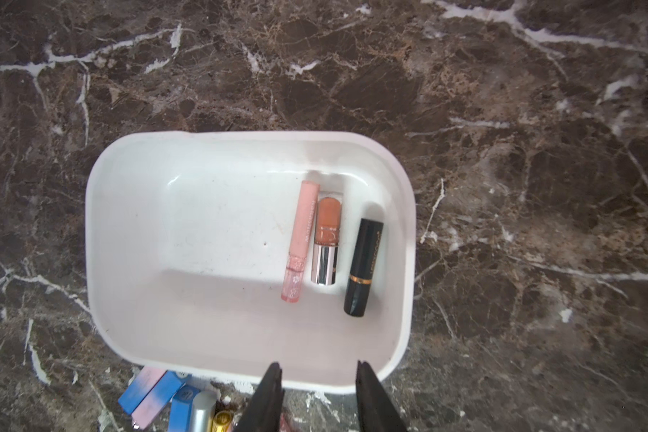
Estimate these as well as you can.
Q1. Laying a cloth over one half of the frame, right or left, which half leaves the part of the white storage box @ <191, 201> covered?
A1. left

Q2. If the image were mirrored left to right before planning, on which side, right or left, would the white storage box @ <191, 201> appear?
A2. right

